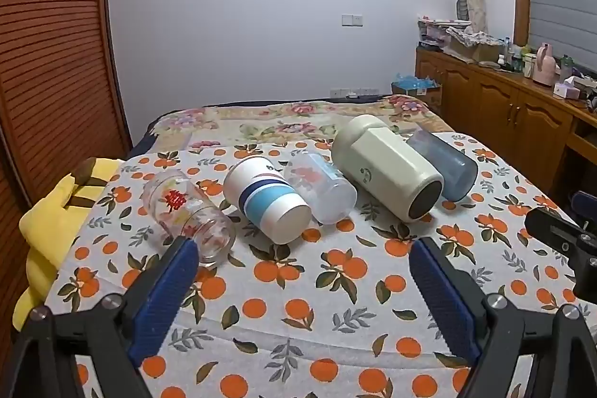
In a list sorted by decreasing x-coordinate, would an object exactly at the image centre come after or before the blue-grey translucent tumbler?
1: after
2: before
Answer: 1
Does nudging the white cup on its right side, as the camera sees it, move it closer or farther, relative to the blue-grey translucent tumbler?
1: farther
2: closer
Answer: 1
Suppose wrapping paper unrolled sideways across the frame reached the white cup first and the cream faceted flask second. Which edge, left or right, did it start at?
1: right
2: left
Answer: 2
